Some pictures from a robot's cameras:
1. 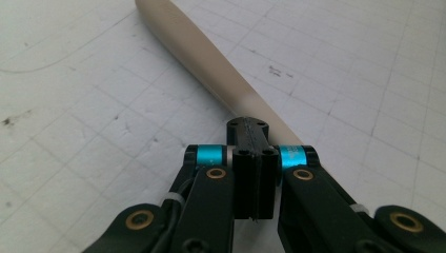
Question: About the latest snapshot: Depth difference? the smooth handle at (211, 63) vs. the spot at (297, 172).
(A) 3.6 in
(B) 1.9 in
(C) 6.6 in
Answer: B

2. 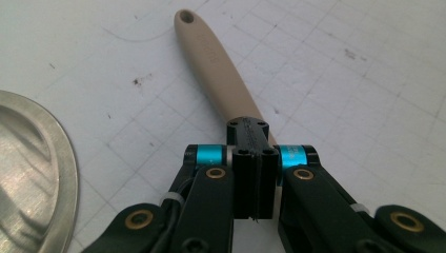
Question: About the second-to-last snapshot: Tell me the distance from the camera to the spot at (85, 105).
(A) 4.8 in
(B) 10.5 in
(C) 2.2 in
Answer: A

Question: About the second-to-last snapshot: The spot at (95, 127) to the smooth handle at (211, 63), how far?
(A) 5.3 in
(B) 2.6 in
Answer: B

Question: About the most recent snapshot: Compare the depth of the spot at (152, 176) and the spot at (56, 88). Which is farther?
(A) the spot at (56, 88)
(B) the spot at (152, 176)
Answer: A

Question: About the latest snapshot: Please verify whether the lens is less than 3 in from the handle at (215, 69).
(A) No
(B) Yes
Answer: A

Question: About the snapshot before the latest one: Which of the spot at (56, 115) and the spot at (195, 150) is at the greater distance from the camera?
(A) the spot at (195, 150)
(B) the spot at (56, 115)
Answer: B

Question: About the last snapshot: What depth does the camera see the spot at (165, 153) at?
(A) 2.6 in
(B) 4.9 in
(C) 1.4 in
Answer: B

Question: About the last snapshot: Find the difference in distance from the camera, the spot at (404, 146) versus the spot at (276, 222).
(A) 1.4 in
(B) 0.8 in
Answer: B

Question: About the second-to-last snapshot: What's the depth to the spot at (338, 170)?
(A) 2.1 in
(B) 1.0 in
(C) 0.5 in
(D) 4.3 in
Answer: D

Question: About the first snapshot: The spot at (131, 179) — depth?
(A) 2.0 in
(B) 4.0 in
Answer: B

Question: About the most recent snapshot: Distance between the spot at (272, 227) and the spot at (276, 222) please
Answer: 0.1 in

